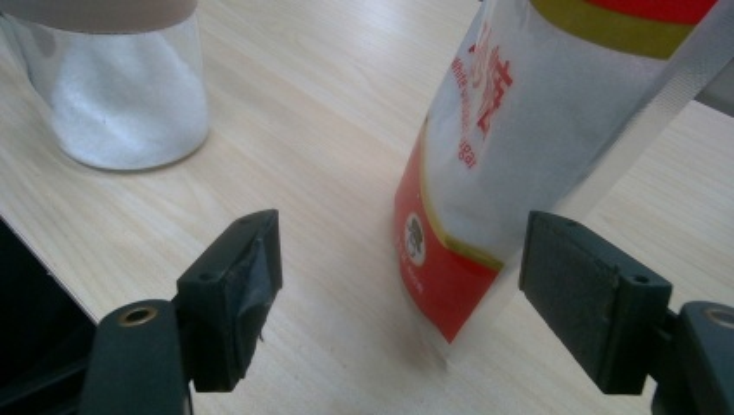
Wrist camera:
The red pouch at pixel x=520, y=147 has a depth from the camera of 10.0cm.
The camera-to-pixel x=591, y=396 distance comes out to 16.8cm.
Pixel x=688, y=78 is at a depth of 7.2cm.
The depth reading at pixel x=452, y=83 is 15.2cm.
